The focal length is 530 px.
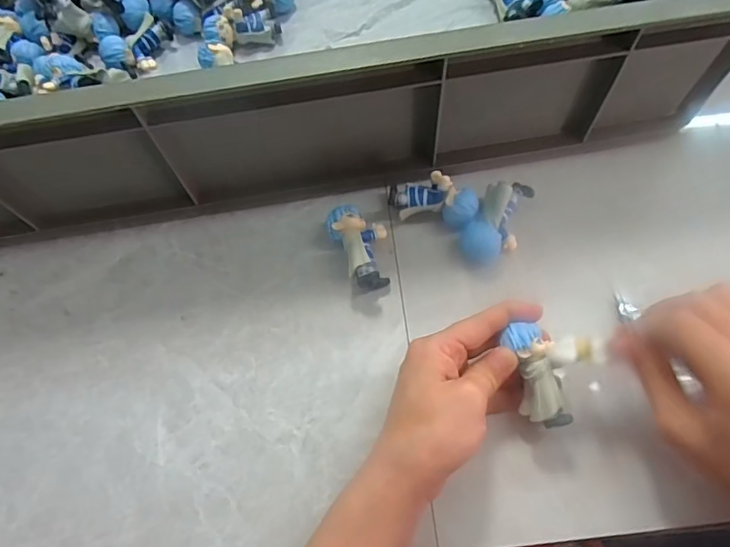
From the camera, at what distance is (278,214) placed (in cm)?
40.2

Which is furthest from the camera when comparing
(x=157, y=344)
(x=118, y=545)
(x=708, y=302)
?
(x=157, y=344)

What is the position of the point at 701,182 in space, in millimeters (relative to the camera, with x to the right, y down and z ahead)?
(253, -68, 397)

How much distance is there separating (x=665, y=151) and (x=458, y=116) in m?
0.17

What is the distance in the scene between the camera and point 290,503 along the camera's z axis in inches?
12.22

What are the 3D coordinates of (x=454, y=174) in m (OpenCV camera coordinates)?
(0.071, -0.078, 0.416)

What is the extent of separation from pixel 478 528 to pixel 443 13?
1.355 feet

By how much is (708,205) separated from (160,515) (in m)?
0.43

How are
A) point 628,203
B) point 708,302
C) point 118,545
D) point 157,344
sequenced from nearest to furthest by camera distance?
point 708,302
point 118,545
point 157,344
point 628,203

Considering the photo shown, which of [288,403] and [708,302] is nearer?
[708,302]

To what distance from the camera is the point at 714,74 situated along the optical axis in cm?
36.6

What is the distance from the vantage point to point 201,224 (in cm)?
40.0

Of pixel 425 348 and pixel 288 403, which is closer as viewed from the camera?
pixel 425 348

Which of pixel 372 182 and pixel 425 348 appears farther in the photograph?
pixel 372 182

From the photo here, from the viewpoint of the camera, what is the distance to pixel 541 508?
30.9cm

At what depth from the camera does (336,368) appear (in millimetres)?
347

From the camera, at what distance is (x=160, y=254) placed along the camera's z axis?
386mm

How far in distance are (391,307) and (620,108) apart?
0.781 feet

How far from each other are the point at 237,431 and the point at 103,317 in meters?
0.13

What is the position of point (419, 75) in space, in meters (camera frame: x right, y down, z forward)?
(0.032, -0.118, 0.317)

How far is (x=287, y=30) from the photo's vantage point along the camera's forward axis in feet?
1.53

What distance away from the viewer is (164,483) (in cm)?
31.9

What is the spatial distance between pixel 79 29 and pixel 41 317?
0.24 meters
